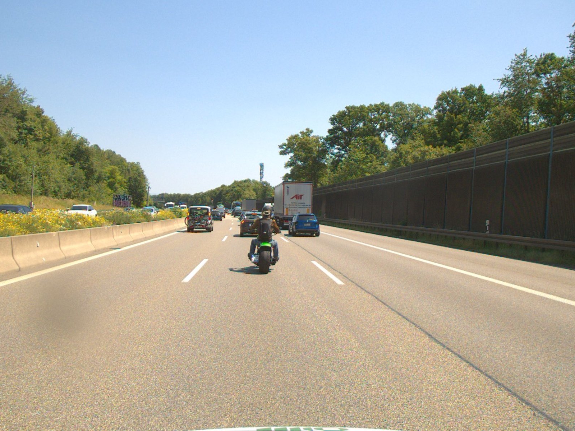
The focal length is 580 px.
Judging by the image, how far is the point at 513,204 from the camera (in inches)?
1036

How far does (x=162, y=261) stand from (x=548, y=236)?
15128 millimetres

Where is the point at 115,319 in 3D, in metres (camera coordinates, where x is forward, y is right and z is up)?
(8.08, -2.42, -1.40)

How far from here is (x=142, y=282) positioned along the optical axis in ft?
40.7

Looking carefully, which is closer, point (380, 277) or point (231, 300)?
point (231, 300)

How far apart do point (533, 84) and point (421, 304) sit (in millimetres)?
77580

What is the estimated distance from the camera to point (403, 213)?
44.3m

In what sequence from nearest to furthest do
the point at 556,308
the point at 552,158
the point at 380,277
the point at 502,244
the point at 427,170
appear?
the point at 556,308
the point at 380,277
the point at 552,158
the point at 502,244
the point at 427,170

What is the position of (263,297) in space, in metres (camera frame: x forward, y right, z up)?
(10.47, -0.43, -1.41)

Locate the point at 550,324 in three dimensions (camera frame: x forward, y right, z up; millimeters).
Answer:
(8254, 3692, -1452)

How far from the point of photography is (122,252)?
69.3 feet

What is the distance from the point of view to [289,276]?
1396cm

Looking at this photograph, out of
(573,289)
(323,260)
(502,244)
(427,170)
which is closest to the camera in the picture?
(573,289)

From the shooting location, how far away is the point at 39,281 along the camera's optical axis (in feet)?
40.3

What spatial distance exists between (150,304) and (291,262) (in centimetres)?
870

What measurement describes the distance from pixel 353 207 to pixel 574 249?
149 ft

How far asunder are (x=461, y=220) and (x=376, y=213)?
20.5 m

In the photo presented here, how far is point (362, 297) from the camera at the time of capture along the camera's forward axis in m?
10.7

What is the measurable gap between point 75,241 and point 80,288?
8345 millimetres

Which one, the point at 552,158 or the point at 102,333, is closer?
the point at 102,333

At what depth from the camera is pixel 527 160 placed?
25.2m

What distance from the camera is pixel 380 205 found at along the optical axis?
5181 cm

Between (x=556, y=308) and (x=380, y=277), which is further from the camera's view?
(x=380, y=277)
